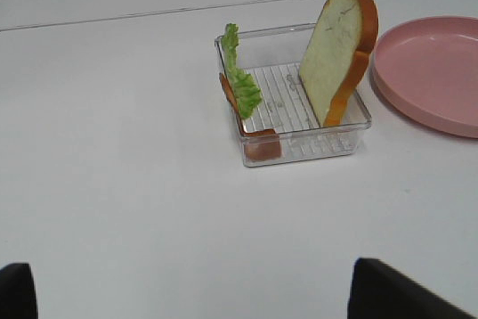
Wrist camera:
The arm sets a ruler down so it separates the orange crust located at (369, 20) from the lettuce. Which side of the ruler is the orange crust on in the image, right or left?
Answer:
right
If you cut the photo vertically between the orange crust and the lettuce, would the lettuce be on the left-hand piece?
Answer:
yes
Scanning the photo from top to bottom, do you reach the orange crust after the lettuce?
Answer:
no
